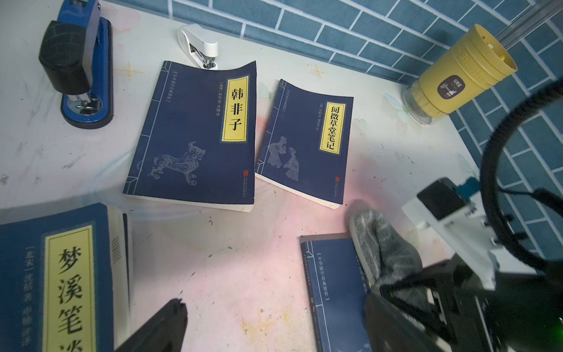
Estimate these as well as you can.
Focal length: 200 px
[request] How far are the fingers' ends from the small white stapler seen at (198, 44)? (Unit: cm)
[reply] The distance separating the small white stapler seen at (198, 44) from the fingertips is 30.1 cm.
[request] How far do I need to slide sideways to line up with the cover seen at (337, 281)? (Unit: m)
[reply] The lateral shift required before the jaws line up with the cover seen at (337, 281) is 0.076 m to the right.
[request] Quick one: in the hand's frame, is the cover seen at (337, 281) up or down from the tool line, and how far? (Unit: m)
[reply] The TCP, moving up or down in the gripper's own frame to center on the cover seen at (337, 281), needs to go 0.116 m down.
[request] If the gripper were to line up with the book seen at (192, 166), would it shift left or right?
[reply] The book seen at (192, 166) is positioned to the gripper's left.
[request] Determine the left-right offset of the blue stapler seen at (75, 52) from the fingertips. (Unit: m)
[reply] The side-to-side move that centers the gripper on the blue stapler seen at (75, 52) is 0.173 m to the left.
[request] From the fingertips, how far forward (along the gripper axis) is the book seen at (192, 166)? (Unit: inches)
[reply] Only counting the approach direction, the book seen at (192, 166) is forward of the fingertip plane by 5.7 in.
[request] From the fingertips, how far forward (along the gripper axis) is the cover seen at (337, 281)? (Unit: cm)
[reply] Counting only the direction the gripper points, the cover seen at (337, 281) is ahead of the jaw tips by 10.3 cm.
